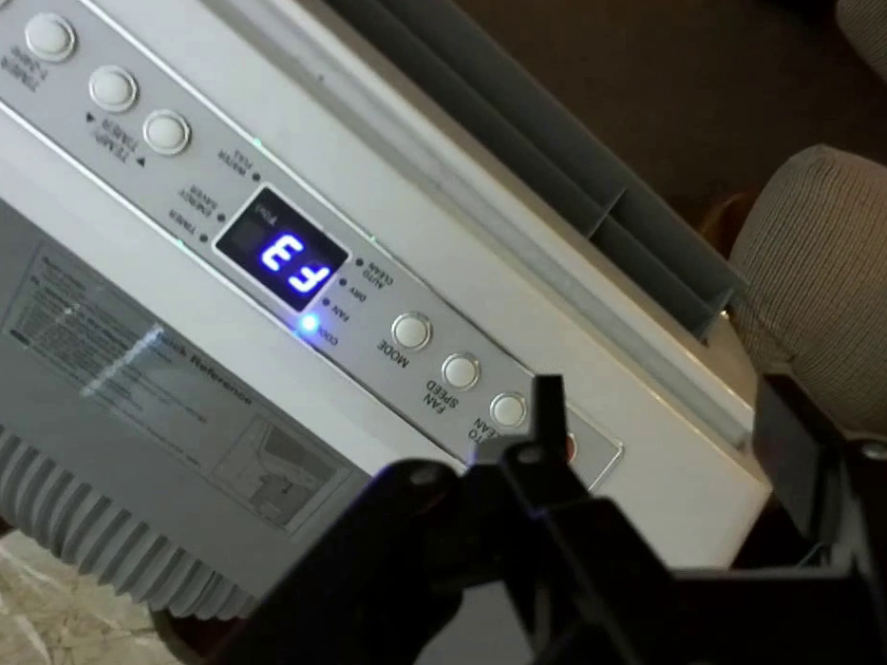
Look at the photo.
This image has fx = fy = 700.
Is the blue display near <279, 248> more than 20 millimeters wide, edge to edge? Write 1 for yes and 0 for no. 1
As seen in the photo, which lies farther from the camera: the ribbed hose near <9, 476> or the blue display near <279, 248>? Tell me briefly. the ribbed hose
